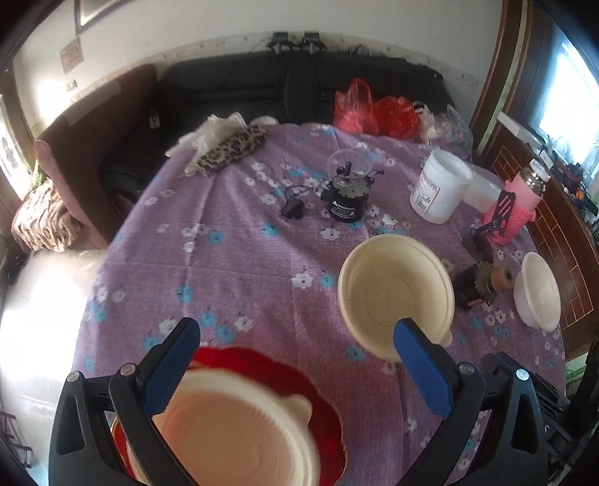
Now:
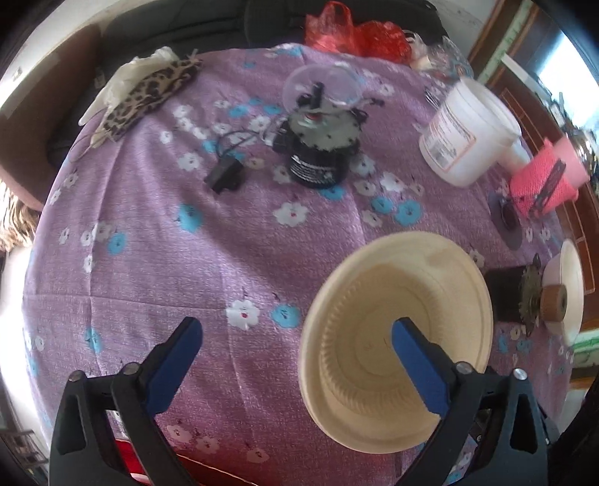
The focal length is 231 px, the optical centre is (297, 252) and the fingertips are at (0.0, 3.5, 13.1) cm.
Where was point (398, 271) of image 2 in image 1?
[389, 261]
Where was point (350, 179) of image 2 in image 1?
[365, 218]
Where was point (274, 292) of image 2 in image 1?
[322, 268]
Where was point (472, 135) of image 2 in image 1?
[437, 187]
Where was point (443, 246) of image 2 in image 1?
[417, 246]
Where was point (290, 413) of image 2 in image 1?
[326, 343]
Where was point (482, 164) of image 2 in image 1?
[447, 205]
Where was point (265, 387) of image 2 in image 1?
[312, 324]
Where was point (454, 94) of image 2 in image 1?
[427, 163]
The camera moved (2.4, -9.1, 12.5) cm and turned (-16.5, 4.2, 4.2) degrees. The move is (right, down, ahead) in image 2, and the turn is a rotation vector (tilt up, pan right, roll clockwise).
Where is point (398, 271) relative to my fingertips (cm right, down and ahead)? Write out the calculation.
Match in image 1: (389, 261)
Lens distortion: small
Corrected for the turn = (389, 261) rotated by (16.5, -4.2, -4.2) degrees = (371, 188)
Disparity in y = 188 - 271 = -83 px
Pixels from centre = 188 - 252 = -64 px
Depth = (focal length * move down - pixels from centre * move ahead) / disparity = (231 * (-9.1) - (-64) * 12.5) / (-83) = (-2102.1 - (-800)) / (-83) = -1302.1 / (-83) = 15.7 cm
Right of the camera ≈ 7.4 cm
Down from the camera ≈ 1.4 cm
From the fingertips = (right, down, depth) - fingertips = (7.4, 1.4, 15.7) - (0.0, 3.5, 13.1) = (7.4, -2.1, 2.6) cm
Between the fingers? no
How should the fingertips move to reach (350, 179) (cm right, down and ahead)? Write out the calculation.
Match in image 1: (365, 218)
Lens distortion: small
Corrected for the turn = (365, 218) rotated by (16.5, -4.2, -4.2) degrees = (347, 142)
Disparity in y = 142 - 179 = -37 px
Pixels from centre = 142 - 252 = -110 px
Depth = (focal length * move down - pixels from centre * move ahead) / disparity = (231 * (-9.1) - (-110) * 12.5) / (-37) = (-2102.1 - (-1375)) / (-37) = -727.1 / (-37) = 19.7 cm
Right of the camera ≈ 4.8 cm
Down from the camera ≈ -6.6 cm
From the fingertips = (right, down, depth) - fingertips = (4.8, -6.6, 19.7) - (0.0, 3.5, 13.1) = (4.8, -10.1, 6.6) cm
Between the fingers? no
